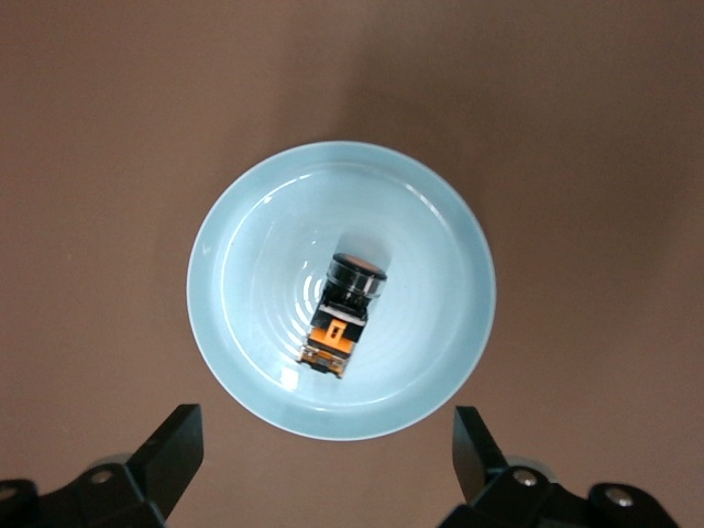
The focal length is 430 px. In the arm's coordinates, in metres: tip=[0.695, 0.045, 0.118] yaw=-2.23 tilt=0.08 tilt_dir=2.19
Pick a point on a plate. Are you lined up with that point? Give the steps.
Plate: pixel (254, 285)
Going straight down, the gripper lands at: (340, 355)
Error right in the picture ≈ -0.055 m
Error up in the picture ≈ 0.036 m
Picture right, in the arm's axes = (cos(yaw), sin(yaw)) = (cos(-2.23), sin(-2.23)) = (-0.612, -0.790)
Picture up, in the arm's axes = (-sin(yaw), cos(yaw)) = (0.790, -0.612)
Move = error right × picture right + error up × picture up = -0.055 × (-0.612, -0.790) + 0.036 × (0.790, -0.612) = (0.062, 0.021) m
Target = tip + move = (0.695, 0.045) + (0.062, 0.021) = (0.757, 0.066) m
Distance to move = √(0.062² + 0.021²) = 0.065 m
Lined up (within 0.02 m)? 0.065 ≥ 0.02, so no
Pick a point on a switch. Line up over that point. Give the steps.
Switch: pixel (344, 312)
Going straight down, the gripper lands at: (340, 355)
Error right in the picture ≈ 0.003 m
Error up in the picture ≈ 0.025 m
Picture right, in the arm's axes = (cos(yaw), sin(yaw)) = (cos(-2.23), sin(-2.23)) = (-0.612, -0.790)
Picture up, in the arm's axes = (-sin(yaw), cos(yaw)) = (0.790, -0.612)
Move = error right × picture right + error up × picture up = 0.003 × (-0.612, -0.790) + 0.025 × (0.790, -0.612) = (0.018, -0.018) m
Target = tip + move = (0.695, 0.045) + (0.018, -0.018) = (0.713, 0.027) m
Distance to move = √(0.018² + (-0.018)²) = 0.025 m
Already lined up (within 0.02 m)? 0.025 ≥ 0.02, so no
